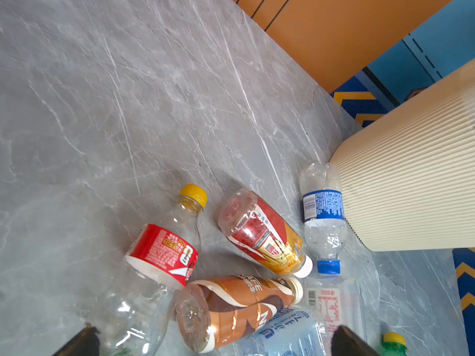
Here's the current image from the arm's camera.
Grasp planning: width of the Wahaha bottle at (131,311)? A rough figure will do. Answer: The Wahaha bottle at (131,311): about 6 centimeters.
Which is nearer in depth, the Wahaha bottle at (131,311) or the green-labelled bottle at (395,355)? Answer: The Wahaha bottle is the nearer one.
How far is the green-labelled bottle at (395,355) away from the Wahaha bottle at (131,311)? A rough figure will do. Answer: Approximately 43 centimeters.
